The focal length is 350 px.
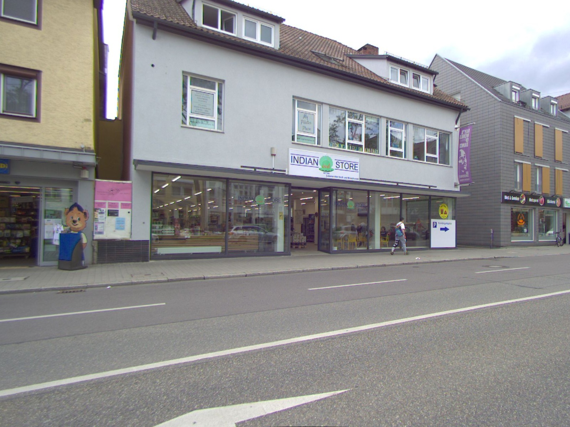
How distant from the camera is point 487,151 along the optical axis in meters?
21.9

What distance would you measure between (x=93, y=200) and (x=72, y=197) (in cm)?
68

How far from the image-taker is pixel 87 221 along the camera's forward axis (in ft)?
38.0

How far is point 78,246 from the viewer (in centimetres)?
1076

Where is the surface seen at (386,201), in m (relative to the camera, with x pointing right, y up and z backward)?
(6.76, 0.76, -22.87)

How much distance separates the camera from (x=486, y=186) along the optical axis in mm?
21969

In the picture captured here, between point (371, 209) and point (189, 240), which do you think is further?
point (371, 209)

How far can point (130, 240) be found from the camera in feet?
39.8

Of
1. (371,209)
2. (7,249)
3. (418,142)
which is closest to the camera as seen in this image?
(7,249)

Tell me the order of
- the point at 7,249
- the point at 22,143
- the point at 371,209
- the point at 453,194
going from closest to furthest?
1. the point at 22,143
2. the point at 7,249
3. the point at 371,209
4. the point at 453,194

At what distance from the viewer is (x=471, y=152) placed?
75.4 ft

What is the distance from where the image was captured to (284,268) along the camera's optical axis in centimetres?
1092

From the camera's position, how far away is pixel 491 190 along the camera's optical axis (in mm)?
21686

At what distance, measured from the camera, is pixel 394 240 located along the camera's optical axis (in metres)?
16.0

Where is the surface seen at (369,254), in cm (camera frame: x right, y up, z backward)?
(358, -165, -1459)

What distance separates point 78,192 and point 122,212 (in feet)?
4.42

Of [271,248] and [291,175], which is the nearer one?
[291,175]

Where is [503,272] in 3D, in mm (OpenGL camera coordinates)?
(6211, -1602, -9529)

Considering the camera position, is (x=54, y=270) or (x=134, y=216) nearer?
(x=54, y=270)

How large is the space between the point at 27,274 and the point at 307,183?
10.6 m

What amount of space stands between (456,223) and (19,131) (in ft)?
78.5

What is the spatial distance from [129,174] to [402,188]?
12184mm

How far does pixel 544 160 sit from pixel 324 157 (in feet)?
63.6
